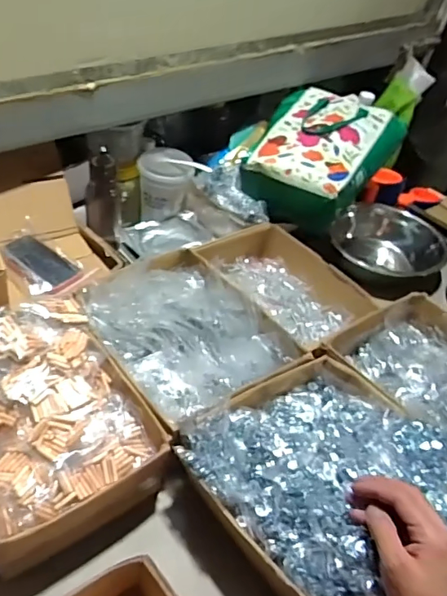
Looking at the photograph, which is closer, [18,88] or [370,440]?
[370,440]

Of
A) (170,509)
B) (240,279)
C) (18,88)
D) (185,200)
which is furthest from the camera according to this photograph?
(185,200)

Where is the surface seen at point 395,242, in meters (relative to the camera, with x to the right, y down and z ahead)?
(0.369, -0.113, 1.202)

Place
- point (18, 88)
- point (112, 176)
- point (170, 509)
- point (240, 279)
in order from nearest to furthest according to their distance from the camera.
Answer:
1. point (170, 509)
2. point (18, 88)
3. point (112, 176)
4. point (240, 279)

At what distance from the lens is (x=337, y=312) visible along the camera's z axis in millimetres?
970

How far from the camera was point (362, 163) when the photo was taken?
1049 mm

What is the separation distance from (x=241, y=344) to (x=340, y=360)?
5.71 inches

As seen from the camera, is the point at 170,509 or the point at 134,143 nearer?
the point at 170,509

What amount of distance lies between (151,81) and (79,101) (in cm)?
14.9

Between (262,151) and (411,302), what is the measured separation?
16.28 inches

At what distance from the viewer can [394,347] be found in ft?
2.798

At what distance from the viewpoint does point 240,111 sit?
58.89 inches

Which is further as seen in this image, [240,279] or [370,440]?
[240,279]

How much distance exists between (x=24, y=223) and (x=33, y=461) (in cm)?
48.0

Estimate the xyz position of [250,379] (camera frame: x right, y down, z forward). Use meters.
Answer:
(0.034, 0.128, 0.736)

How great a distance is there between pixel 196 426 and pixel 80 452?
5.95 inches

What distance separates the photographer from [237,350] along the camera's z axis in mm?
763

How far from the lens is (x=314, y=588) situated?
496mm

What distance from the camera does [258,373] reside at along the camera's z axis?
0.741 meters

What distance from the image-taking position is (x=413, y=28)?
1314mm

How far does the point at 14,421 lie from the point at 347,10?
103.4 centimetres

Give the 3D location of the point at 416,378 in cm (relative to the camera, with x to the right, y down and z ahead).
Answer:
(28.6, 13.2, 80.2)

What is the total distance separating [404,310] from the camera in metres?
0.889
